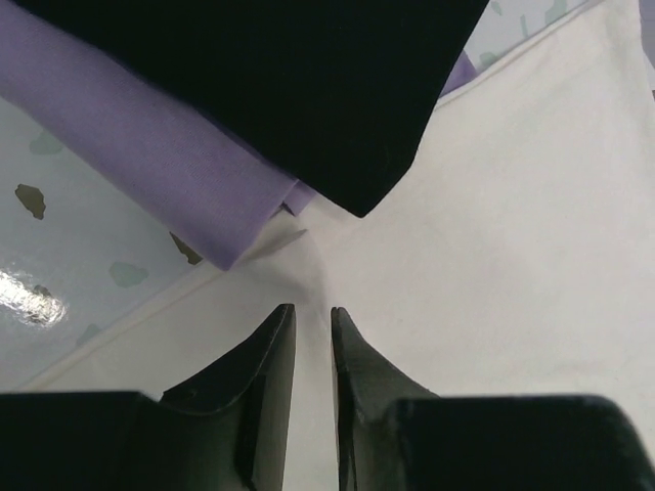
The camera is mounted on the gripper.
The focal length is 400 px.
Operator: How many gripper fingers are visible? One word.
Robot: Two
Operator: how far in front of the tool tip is the white cloth seen at 491,235, along the approach
A rough figure will do.
Robot: about 3 in
Operator: How long is a straight line from the fingertips to the black tee seen at 307,82? A rough figure will do.
Robot: about 3 in
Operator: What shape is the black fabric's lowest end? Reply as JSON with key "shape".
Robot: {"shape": "pointed corner"}
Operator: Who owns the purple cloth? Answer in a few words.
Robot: Can't tell from the photo.
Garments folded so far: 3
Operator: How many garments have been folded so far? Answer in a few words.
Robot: 3 garments
